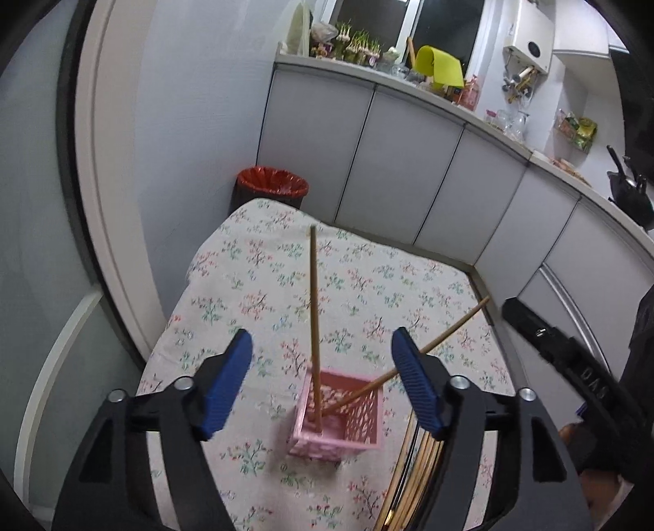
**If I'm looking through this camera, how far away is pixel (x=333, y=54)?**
108.0 centimetres

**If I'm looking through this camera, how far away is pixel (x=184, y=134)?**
42.4 centimetres

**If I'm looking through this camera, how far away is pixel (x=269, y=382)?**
29.6 centimetres

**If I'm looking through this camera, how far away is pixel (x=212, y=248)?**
40.9 centimetres

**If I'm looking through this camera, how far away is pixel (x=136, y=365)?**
27.3 centimetres

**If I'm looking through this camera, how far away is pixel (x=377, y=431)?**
18.5 centimetres

